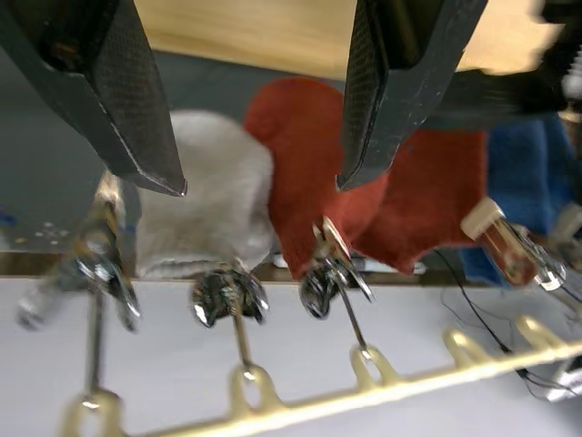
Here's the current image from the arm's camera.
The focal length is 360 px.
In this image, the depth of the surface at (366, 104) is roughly 2.7 inches.
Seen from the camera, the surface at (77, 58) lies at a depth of 2.3 inches.
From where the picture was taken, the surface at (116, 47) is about 2.6 inches away.
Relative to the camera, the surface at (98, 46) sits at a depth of 2.4 inches.
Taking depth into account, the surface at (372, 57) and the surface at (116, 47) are 1.9 inches apart.
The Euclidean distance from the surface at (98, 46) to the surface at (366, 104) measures 1.9 inches.
